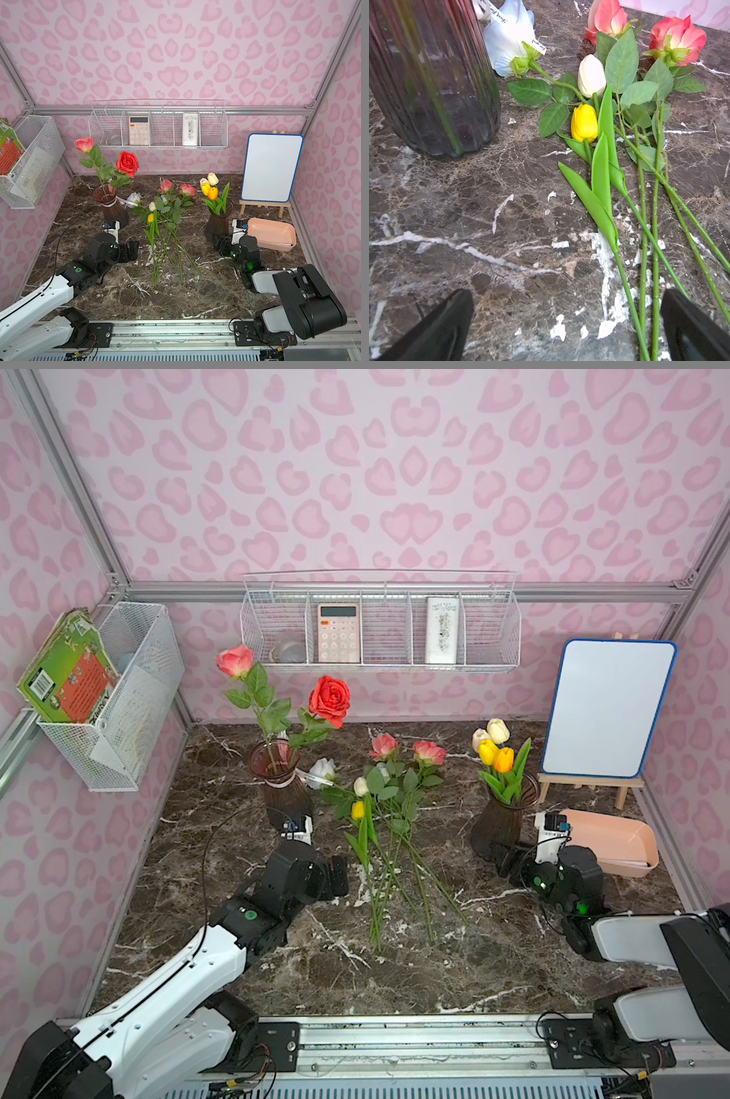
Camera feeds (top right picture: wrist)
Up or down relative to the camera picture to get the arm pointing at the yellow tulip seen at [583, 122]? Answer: Up.
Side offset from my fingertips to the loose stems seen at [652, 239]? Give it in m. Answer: Right: 0.095 m.
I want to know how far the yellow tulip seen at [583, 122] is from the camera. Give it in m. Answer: 0.246 m.
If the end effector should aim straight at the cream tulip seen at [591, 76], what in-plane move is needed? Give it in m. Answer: Right: 0.033 m; up: 0.083 m.
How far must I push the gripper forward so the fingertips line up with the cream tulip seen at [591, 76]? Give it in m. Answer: 0.235 m.
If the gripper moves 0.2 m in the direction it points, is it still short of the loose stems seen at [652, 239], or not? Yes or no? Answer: No.
